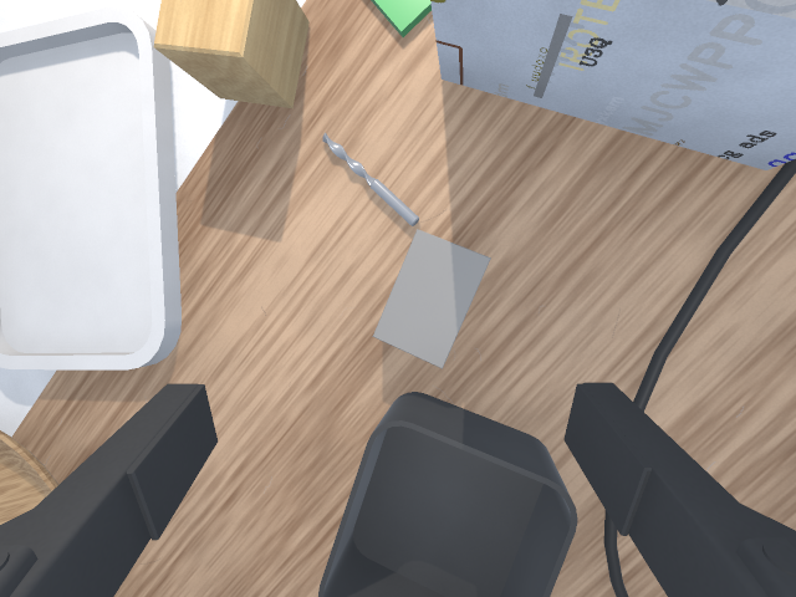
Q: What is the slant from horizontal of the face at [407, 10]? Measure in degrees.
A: 0
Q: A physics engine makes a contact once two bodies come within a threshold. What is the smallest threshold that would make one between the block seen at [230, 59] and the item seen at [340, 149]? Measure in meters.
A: 0.022
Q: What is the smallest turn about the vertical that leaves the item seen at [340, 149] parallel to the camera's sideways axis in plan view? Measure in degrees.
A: 44
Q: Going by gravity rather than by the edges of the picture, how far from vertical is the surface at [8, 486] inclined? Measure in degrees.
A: 90
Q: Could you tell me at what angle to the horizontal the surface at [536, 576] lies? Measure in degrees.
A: 90
